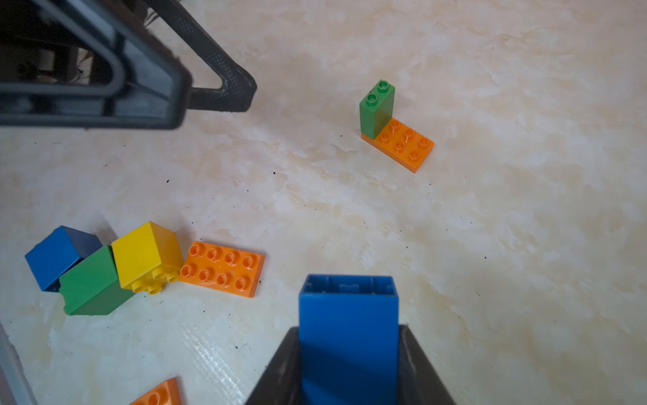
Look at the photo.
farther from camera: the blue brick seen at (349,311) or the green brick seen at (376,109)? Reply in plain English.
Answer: Probably the green brick.
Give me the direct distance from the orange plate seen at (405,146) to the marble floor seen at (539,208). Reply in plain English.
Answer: Approximately 4.9 in.
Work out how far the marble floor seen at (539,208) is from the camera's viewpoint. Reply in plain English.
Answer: Somewhere near 8.5 in.
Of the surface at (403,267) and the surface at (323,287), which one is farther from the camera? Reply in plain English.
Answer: The surface at (403,267) lies farther out.
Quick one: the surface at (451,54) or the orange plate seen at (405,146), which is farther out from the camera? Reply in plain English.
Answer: The surface at (451,54) is deeper.
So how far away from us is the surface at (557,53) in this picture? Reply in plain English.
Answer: The depth is 10.6 in.
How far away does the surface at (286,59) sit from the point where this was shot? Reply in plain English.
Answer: 12.7 in, roughly.
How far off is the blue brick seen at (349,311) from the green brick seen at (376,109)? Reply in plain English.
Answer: Roughly 7.1 in.
